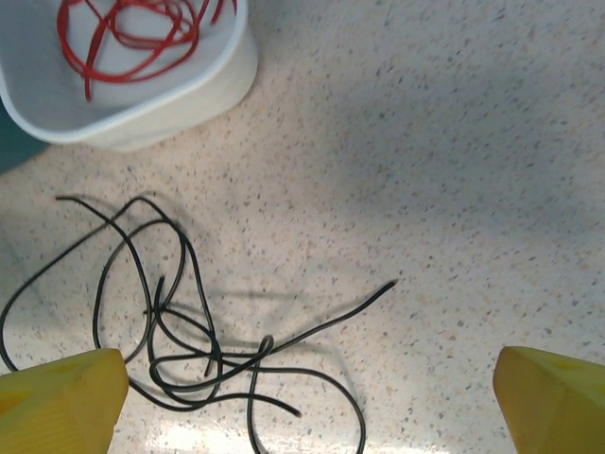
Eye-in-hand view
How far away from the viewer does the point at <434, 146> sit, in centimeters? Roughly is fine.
Its depth is about 24 cm.

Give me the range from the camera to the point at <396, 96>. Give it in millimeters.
The camera is 251 mm from the point at <396, 96>.

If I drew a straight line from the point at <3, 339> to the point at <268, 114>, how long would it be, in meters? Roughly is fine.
0.26 m

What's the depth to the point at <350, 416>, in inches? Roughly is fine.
Approximately 9 in.

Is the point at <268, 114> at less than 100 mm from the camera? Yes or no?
No.

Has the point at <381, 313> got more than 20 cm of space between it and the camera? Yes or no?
Yes.

